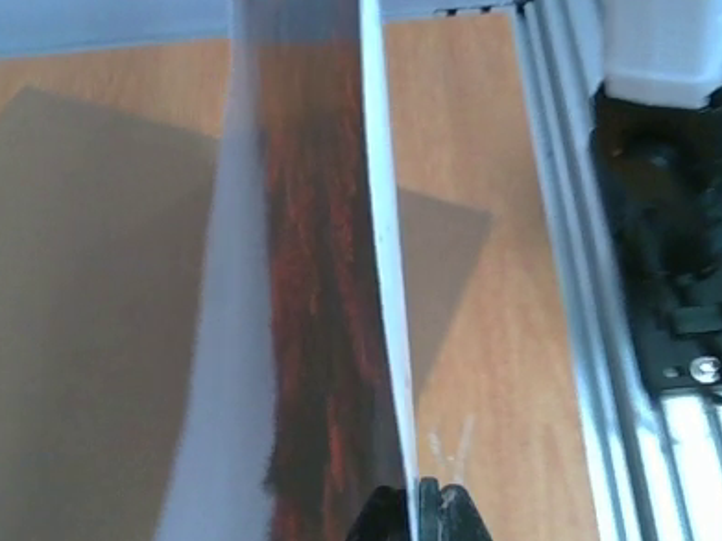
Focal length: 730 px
How far is pixel (x=580, y=357) from me, looking through this camera, in cm? Format: JSON
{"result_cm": 42.4}
How far is pixel (x=589, y=418) from me, looking through this camera, in cm? Format: JSON
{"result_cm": 40.5}
How far is pixel (x=191, y=414) from me, looking through this camera, in cm? Format: JSON
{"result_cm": 43.7}
How far is pixel (x=61, y=285) from me, looking through this camera, in cm? Format: JSON
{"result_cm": 49.8}
How far is pixel (x=216, y=288) from me, looking through this camera, in cm? Format: JSON
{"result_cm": 47.7}
How far is pixel (x=713, y=408) from me, looking through this camera, in cm? Format: JSON
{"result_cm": 39.6}
camera to pixel (x=78, y=344) distance pls
[cm] Format: JSON
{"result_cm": 47.3}
